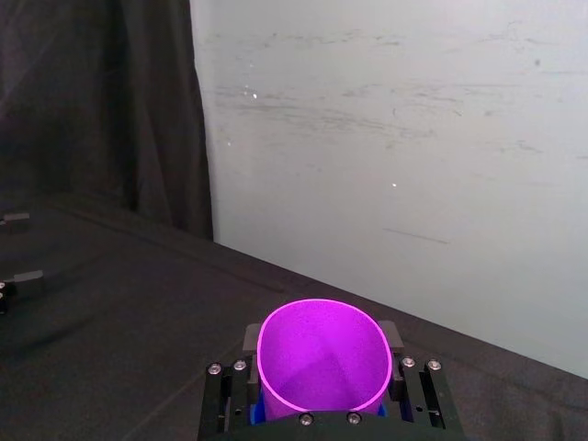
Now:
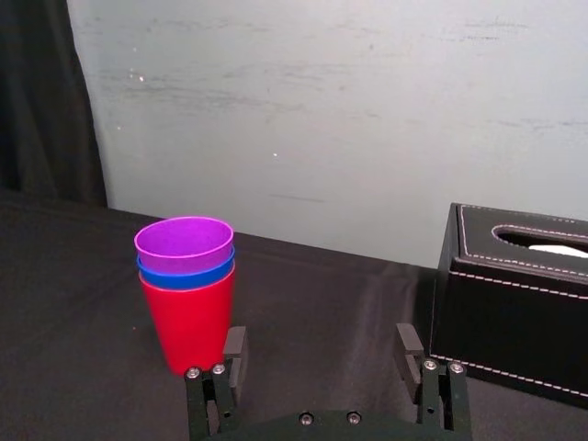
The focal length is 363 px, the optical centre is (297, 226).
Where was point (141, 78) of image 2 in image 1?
[254, 95]
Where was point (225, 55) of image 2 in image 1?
[347, 72]
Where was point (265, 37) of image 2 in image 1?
[396, 51]
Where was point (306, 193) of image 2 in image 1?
[427, 231]
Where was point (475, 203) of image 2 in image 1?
out of view
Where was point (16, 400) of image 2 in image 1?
out of view
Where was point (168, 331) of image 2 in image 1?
out of view
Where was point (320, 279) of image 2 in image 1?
[468, 391]
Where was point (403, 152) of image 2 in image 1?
[567, 197]
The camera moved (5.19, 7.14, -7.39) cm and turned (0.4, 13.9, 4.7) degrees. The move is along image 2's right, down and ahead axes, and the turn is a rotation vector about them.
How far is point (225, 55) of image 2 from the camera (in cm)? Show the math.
Match in image 1: (347, 72)
Lens distortion: small
Without the rotation = (347, 72) rotated by (-0.4, -13.9, -4.7) degrees = (246, 75)
Disparity in x = 246 - 225 = 21 px
Pixels from centre = 246 - 297 = -51 px
Depth = (focal length · move right - pixels from centre · move ahead) / disparity = (363 · 5.19 - (-51) · (-7.39)) / 21 = (1883.97 - 376.89) / 21 = 1507.08 / 21 = 71.8 cm
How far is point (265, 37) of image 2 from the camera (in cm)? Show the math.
Match in image 1: (396, 51)
Lens distortion: small
Without the rotation = (396, 51) rotated by (-0.4, -13.9, -4.7) degrees = (292, 56)
Disparity in x = 292 - 265 = 27 px
Pixels from centre = 292 - 297 = -5 px
Depth = (focal length · move right - pixels from centre · move ahead) / disparity = (363 · 5.19 - (-5) · (-7.39)) / 27 = (1883.97 - 36.95) / 27 = 1847.02 / 27 = 68.4 cm
